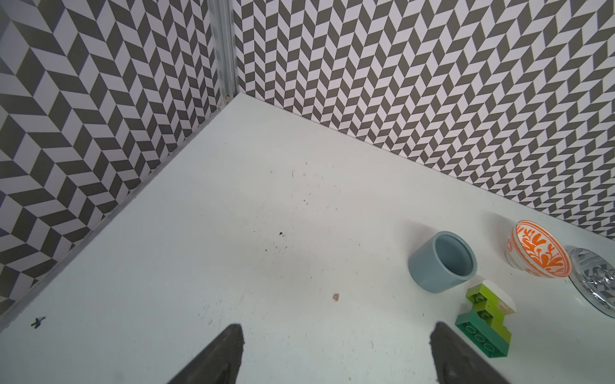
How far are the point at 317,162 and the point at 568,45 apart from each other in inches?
18.93

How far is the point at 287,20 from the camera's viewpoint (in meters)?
0.43

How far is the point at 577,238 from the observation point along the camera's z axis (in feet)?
1.91

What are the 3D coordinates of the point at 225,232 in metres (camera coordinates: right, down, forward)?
(-0.157, 0.039, 0.334)

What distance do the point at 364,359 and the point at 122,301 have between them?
309 millimetres

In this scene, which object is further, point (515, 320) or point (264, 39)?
point (264, 39)

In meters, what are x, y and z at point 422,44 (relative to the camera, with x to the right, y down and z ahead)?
(0.185, -0.295, 0.414)

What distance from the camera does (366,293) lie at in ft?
1.11

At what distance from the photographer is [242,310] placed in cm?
28.2

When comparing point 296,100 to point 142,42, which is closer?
point 142,42

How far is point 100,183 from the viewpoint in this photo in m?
0.31

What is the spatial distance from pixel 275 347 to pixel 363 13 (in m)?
0.54

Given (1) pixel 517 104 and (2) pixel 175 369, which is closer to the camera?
(2) pixel 175 369

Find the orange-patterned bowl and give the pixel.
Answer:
(538, 254)

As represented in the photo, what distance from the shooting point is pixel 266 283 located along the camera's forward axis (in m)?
0.31

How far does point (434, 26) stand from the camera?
0.39 m

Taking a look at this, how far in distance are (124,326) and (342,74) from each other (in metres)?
0.54

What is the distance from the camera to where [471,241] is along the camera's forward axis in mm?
465
